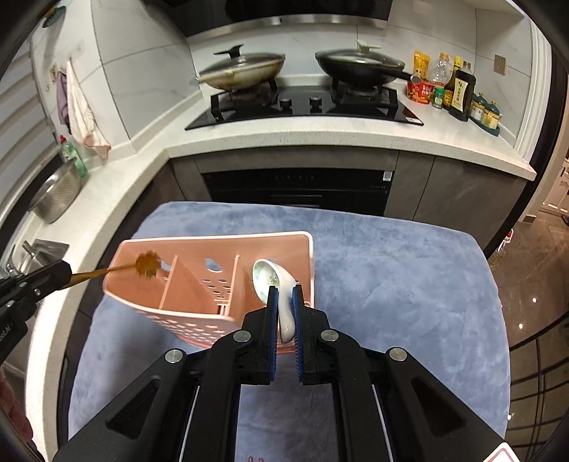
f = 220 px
I need to know which is nearer the camera, the point at (108, 176) or the pink utensil holder seen at (200, 284). It may not be in the frame, in which case answer 'NOT_FOUND'.
Answer: pink utensil holder seen at (200, 284)
Depth-wise, the point at (173, 218) or the point at (388, 256): which comes first?
Answer: point at (388, 256)
how far the point at (347, 299) from the point at (282, 354)
(Unit: mm) Just the number.
Answer: 105
Estimate the camera's range to the thin golden utensil. (Unit: mm) Just the number. It may not be in the frame, in which case answer 'NOT_FOUND'.
Answer: 192
